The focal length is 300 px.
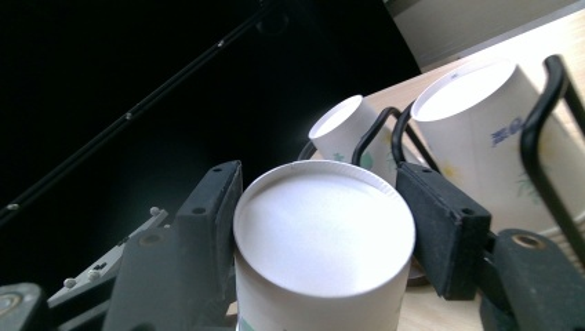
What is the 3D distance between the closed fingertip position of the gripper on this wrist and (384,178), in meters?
0.130

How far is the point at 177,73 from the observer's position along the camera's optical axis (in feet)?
4.032

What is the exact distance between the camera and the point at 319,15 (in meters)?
1.326

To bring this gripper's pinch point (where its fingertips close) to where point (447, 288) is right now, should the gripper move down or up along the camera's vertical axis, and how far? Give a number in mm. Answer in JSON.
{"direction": "down", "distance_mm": 25}

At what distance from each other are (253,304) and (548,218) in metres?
0.155

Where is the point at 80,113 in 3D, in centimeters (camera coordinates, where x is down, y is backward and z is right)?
(-18.9, -109.8, -77.9)

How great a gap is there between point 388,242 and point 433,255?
0.042ft

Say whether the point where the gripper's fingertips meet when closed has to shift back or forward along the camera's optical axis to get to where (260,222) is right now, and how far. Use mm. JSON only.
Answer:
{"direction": "back", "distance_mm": 27}

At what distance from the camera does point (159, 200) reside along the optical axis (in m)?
1.218

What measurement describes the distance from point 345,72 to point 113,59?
39.39 inches

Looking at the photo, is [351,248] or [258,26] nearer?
[351,248]

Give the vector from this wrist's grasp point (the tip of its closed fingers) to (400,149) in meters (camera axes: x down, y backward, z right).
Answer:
(-0.016, -0.062, 0.055)

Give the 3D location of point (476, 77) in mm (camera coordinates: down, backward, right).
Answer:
(-45, -153, 95)

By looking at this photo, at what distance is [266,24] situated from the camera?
137.9 cm

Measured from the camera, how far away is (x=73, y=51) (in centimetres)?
108.1

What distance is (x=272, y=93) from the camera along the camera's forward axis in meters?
1.398

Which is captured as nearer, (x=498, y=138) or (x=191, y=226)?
(x=191, y=226)

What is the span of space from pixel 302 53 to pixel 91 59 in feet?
2.888

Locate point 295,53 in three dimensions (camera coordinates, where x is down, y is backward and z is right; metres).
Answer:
(-0.537, -1.437, 0.019)

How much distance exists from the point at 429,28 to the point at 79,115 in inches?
63.92

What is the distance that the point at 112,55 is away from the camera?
1.133 metres

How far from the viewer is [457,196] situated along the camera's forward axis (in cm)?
7.8

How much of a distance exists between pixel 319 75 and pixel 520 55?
112.8cm

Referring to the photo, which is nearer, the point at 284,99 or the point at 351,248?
the point at 351,248

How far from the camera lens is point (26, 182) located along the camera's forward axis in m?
1.038

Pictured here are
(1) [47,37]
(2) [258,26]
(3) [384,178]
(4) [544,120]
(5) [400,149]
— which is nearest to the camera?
(4) [544,120]

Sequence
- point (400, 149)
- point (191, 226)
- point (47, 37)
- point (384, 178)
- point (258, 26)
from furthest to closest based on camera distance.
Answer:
point (258, 26)
point (47, 37)
point (384, 178)
point (400, 149)
point (191, 226)
